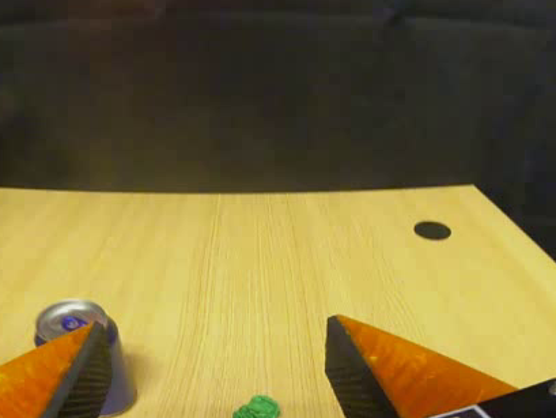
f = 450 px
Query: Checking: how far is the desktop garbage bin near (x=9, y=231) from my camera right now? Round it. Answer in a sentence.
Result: I can't tell, because I don't see any desktop garbage bin.
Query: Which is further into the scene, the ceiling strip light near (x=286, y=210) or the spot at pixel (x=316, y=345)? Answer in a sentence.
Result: I'd need a view that shows the ceiling strip light, and this one doesn't.
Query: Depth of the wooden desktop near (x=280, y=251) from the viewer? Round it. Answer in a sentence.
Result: The camera sees the wooden desktop near (x=280, y=251) at a depth of 20 inches.
